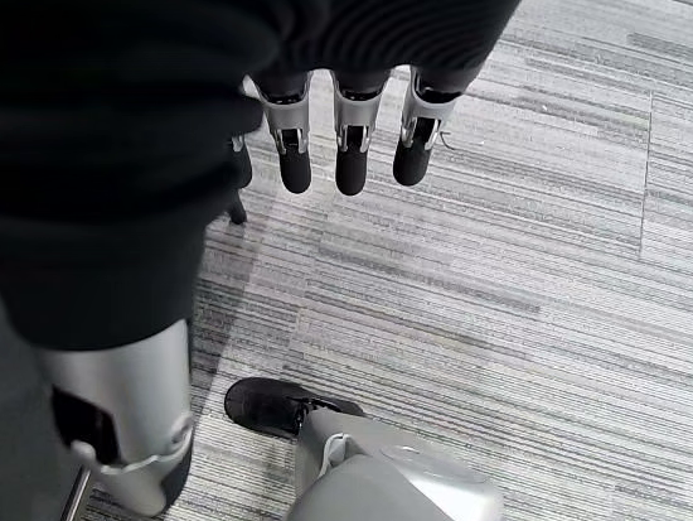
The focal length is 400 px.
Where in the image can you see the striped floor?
(546, 275)

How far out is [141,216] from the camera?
61 mm

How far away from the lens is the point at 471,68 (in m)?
0.103

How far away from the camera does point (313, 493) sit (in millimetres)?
183

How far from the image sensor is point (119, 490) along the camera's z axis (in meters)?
0.092

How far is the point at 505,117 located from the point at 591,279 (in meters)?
0.274

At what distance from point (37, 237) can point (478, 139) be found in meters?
0.650

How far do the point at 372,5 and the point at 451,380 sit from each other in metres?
0.513

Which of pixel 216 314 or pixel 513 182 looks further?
pixel 513 182

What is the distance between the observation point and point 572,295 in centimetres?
56.6

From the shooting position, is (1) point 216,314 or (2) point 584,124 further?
(2) point 584,124

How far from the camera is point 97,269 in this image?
6.1 cm

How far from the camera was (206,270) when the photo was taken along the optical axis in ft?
1.784

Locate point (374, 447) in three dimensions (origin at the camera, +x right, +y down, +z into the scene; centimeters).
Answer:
(2.0, 13.5, 28.1)

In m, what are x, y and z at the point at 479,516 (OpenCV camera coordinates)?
(0.080, 0.156, 0.238)

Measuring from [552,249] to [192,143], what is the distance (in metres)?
0.611

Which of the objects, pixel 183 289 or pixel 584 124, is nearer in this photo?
pixel 183 289

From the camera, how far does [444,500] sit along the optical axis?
0.235 metres
